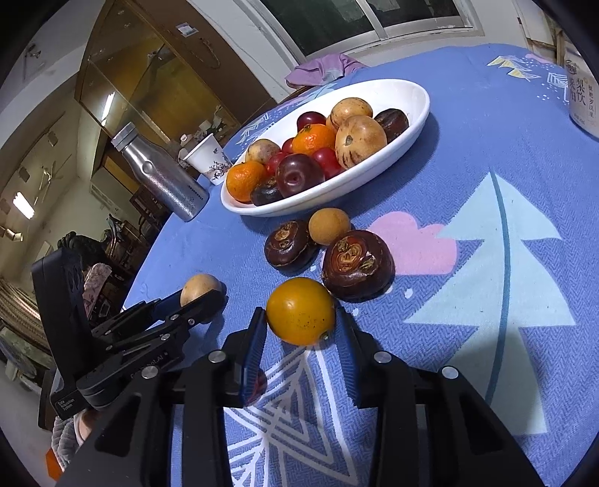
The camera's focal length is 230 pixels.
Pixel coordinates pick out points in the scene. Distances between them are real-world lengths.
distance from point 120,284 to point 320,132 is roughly 144.2 inches
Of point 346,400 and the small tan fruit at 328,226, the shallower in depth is point 346,400.
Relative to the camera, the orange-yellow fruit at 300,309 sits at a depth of 4.4 inches.
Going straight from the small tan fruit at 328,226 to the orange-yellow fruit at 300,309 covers 2.3 inches.
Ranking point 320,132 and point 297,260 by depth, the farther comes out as point 320,132.
